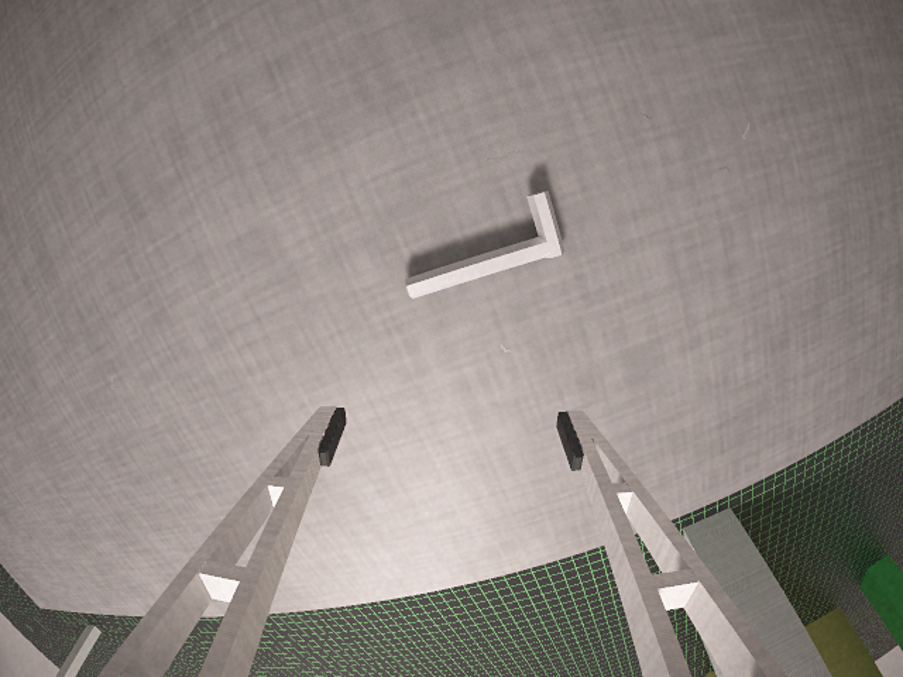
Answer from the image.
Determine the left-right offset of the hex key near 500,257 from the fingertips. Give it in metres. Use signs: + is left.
-0.020

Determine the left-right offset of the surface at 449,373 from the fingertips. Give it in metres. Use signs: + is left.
0.002

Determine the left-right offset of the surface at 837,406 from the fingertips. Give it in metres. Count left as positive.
-0.262

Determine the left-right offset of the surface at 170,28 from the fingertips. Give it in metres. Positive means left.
0.142

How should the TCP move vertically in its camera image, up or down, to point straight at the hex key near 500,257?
up

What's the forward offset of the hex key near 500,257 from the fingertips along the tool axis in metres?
0.109

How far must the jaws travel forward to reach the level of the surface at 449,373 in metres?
0.116

